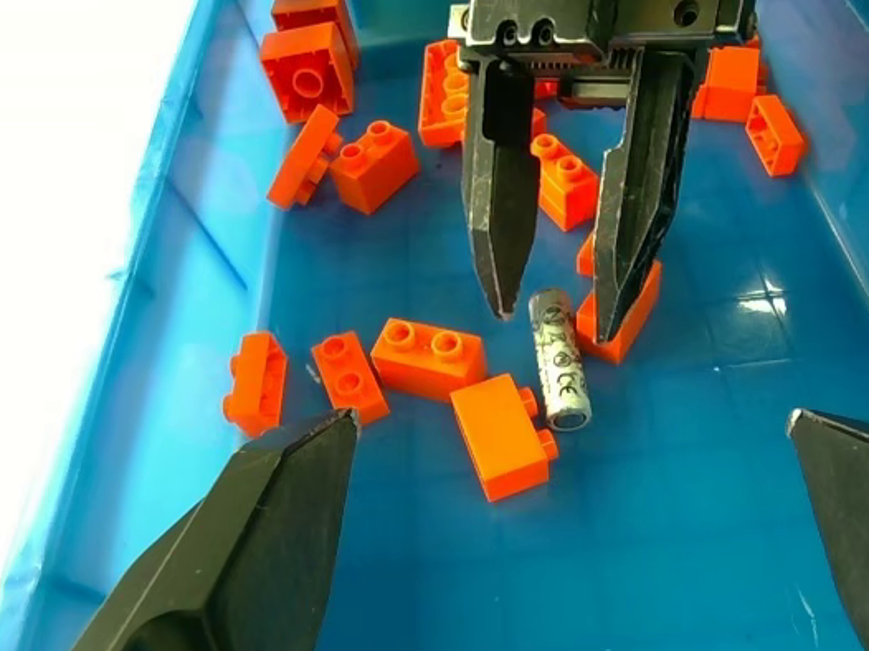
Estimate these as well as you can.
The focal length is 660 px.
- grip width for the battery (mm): 14
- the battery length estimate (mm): 46
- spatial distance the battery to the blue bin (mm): 68
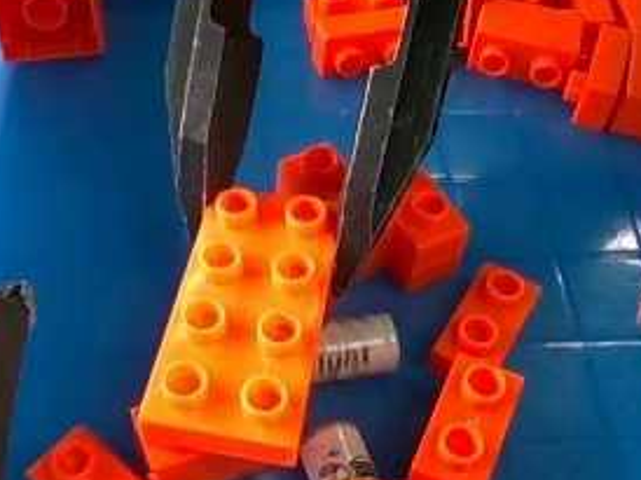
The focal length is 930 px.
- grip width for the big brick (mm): 29
